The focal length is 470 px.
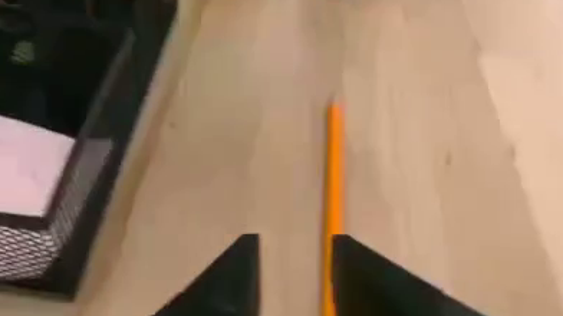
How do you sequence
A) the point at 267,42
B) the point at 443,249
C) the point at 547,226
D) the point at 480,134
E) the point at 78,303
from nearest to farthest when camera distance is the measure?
the point at 78,303 → the point at 443,249 → the point at 547,226 → the point at 480,134 → the point at 267,42

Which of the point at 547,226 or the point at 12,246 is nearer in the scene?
the point at 12,246

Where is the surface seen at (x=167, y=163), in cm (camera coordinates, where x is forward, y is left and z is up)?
(21.3, 5.3, -0.2)

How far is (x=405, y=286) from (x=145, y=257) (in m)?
0.13

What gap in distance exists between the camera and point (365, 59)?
297mm

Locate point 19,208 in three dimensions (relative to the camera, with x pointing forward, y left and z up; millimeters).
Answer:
(181, 107, -21)

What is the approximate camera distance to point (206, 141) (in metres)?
0.23

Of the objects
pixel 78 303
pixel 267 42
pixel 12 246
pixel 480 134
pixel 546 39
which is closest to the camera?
pixel 12 246

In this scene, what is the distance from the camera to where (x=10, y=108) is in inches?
8.31

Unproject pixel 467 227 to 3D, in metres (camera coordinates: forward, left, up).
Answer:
(0.218, -0.085, -0.032)

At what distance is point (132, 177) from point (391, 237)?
0.12m

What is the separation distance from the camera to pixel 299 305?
0.583ft

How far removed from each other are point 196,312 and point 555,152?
0.26 m

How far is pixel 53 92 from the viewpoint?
0.22 m

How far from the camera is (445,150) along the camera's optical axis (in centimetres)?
25.3

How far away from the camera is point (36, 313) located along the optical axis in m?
0.16

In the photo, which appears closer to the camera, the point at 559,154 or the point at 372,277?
the point at 372,277

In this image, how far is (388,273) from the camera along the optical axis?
8.2 cm

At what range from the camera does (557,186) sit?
249 millimetres

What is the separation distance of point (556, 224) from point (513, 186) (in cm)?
2.6

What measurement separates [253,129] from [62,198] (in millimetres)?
119

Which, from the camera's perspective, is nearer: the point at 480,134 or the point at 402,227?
the point at 402,227

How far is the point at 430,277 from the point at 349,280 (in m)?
0.12
